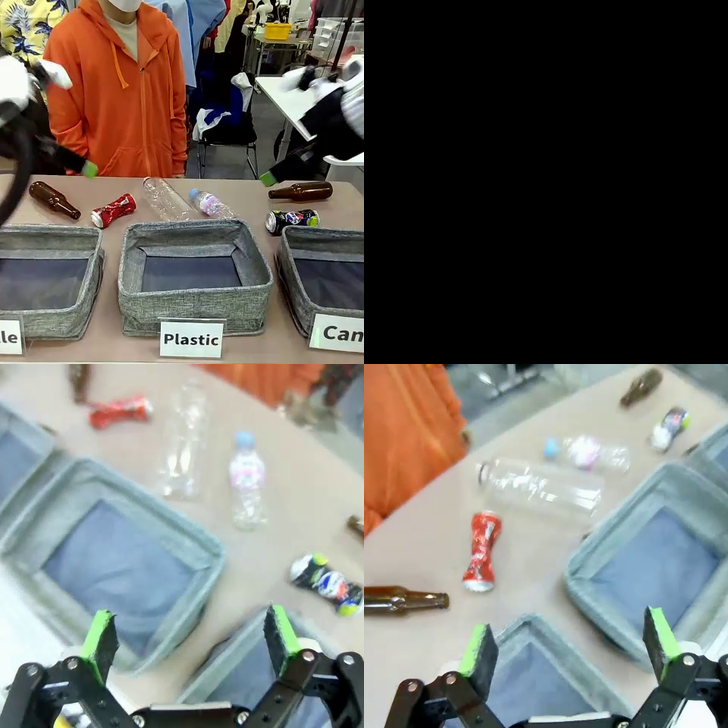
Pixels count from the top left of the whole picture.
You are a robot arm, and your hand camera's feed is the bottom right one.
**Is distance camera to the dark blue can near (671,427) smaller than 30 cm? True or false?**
false

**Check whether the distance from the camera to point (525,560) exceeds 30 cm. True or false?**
true

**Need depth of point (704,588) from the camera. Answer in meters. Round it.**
The range from the camera to point (704,588) is 0.43 m.

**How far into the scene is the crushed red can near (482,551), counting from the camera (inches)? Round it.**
In this image, the depth of the crushed red can near (482,551) is roughly 17 in.

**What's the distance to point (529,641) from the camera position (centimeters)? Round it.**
Point (529,641) appears at a camera distance of 41 cm.

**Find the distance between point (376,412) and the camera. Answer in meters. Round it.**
Point (376,412) appears at a camera distance of 0.40 m.

